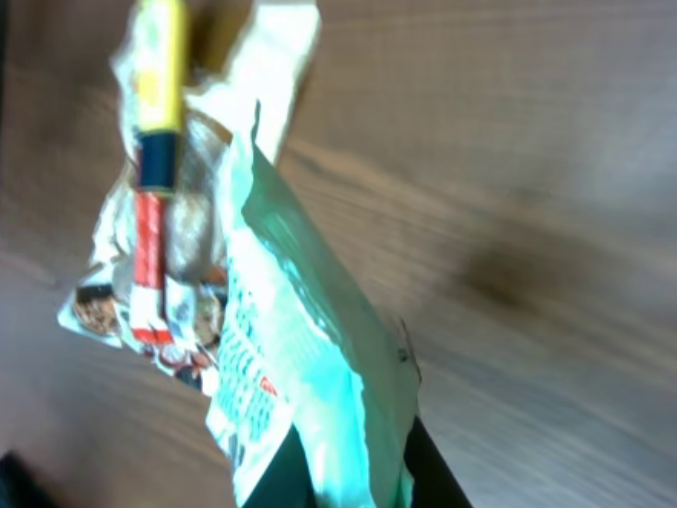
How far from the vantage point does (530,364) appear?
0.668 feet

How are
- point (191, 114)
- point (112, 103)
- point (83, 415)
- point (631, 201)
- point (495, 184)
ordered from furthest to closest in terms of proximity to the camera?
point (83, 415) > point (112, 103) > point (191, 114) > point (495, 184) > point (631, 201)

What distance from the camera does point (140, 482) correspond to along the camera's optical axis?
384mm

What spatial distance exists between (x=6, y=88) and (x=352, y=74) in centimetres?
38.5

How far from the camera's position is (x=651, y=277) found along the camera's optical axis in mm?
175

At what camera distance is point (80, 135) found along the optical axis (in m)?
0.401

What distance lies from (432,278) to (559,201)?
6.5 centimetres

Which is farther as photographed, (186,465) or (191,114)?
(186,465)

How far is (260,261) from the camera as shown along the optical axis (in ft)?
0.280

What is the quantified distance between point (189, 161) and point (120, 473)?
0.888 feet

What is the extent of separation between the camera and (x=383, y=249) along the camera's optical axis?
0.798ft

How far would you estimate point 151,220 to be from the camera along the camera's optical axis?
0.287m

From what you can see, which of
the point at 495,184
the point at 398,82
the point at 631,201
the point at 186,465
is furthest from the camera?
the point at 186,465

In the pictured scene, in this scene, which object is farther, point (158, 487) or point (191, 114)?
point (158, 487)

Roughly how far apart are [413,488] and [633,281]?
0.505 feet

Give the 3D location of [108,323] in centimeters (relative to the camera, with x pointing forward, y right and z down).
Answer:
(33.7, -15.2, 4.6)

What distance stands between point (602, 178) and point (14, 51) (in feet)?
1.634

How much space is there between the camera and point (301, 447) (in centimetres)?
7.7

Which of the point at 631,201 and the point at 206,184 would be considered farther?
the point at 206,184

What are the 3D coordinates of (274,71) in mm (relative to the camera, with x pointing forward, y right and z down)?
(258, -33, -94)

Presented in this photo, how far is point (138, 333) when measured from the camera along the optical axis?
0.303 meters

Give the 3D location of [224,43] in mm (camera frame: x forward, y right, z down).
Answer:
(297, -66, -124)

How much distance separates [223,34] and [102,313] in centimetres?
19.6
